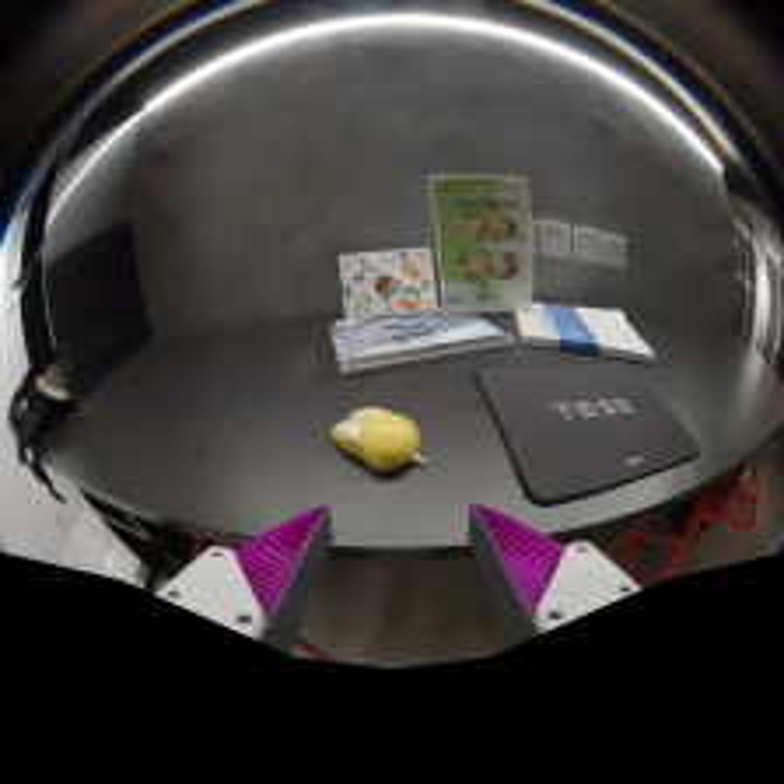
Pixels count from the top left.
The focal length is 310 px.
- A lid slides in horizontally and hides the blue-and-white booklet at (586, 330) only after hiding the yellow mouse at (376, 439). From which side of the image does it enter: left or right?
- Left
- To slide the blue-and-white booklet at (586, 330) to the horizontal centre of the photo, which way should it move, left or right?
- Left
